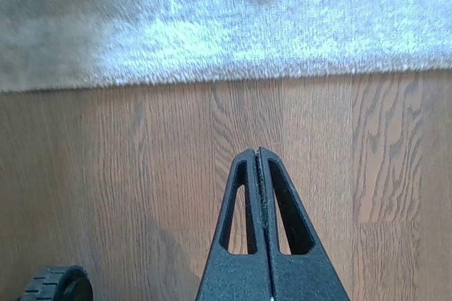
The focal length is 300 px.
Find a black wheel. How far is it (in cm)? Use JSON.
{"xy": [59, 286], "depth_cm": 49.1}
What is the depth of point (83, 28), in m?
0.530
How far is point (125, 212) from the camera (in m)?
0.574
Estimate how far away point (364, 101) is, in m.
0.533
